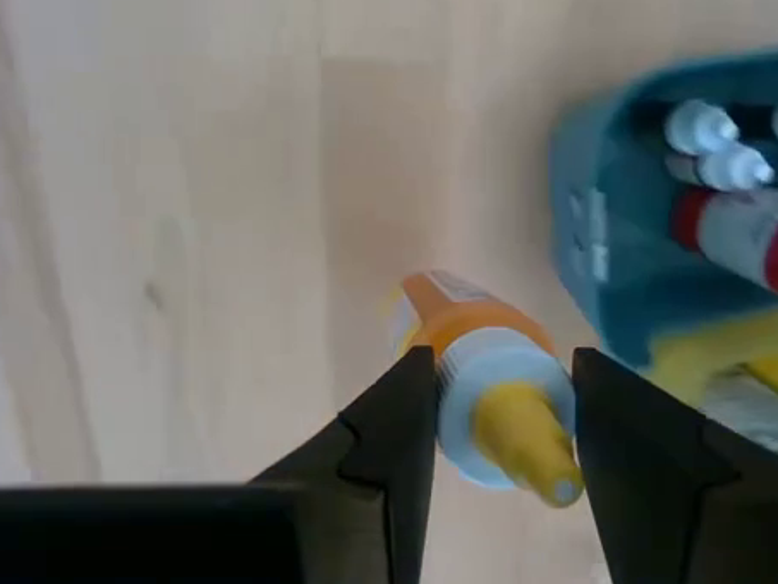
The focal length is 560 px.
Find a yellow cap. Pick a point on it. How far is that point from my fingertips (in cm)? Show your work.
Where the fingertips would meet: at (510, 375), depth: about 10.9 cm
Yellow cap: at (521, 438), depth: about 8.9 cm
Forward = object depth - fingertip depth = 8.9 - 10.9 = -2.0 cm
Right of the fingertips: about 0.0 cm
Down from the fingertips: about 0.7 cm
Distance = sqrt(forward^2 + right^2 + down^2) = sqrt((-2.0)^2 + 0.0^2 + 0.7^2) = 2.1 cm
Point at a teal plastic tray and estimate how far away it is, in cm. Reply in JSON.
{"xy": [648, 289], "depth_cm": 23.8}
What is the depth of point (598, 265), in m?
0.18
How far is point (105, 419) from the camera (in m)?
0.22
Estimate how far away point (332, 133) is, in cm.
20.6
